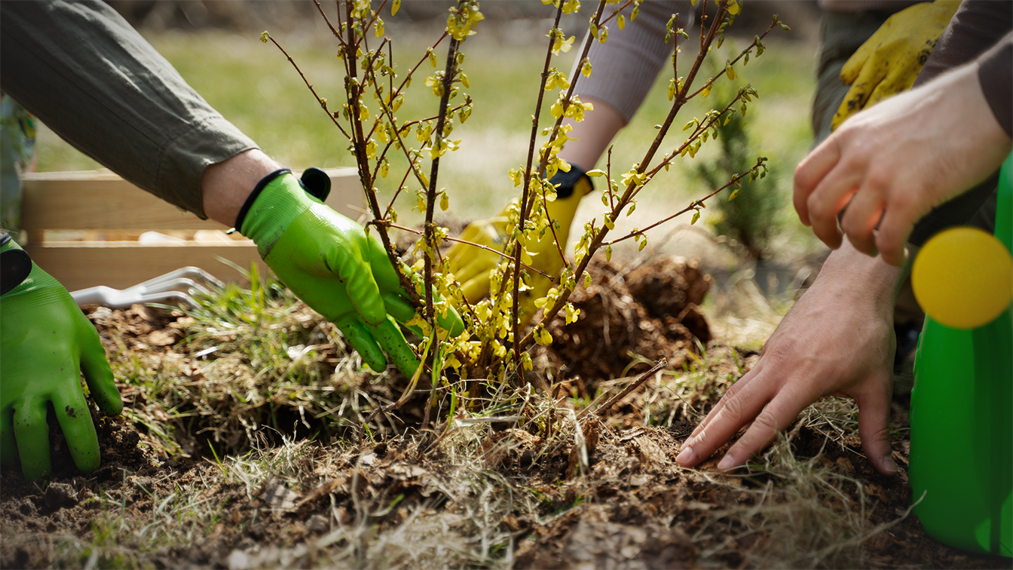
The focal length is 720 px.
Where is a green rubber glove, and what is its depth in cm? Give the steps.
Location: (333, 270)
Endpoints: (255, 188), (417, 367)
Span in pixels = √((417 − 255)² + (367 − 188)²) = 241 px
Real span ≈ 20.1 cm
Depth = focal length × real span / span in pixels = 720 × 20.1 / 241 = 60.0 cm
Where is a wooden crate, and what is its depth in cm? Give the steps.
Location: (124, 211)
Endpoints: (24, 229), (362, 211)
Span in pixels = √((362 − 24)² + (229 − 211)²) = 338 px
Real span ≈ 43.3 cm
Depth = focal length × real span / span in pixels = 720 × 43.3 / 338 = 92.2 cm
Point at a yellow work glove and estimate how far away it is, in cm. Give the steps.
Location: (540, 249)
Endpoints: (463, 290), (591, 187)
Span in pixels = √((591 − 463)² + (290 − 187)²) = 164 px
Real span ≈ 15.8 cm
Depth = focal length × real span / span in pixels = 720 × 15.8 / 164 = 69.4 cm
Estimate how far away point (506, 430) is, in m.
0.513
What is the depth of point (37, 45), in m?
0.582
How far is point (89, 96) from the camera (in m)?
0.596
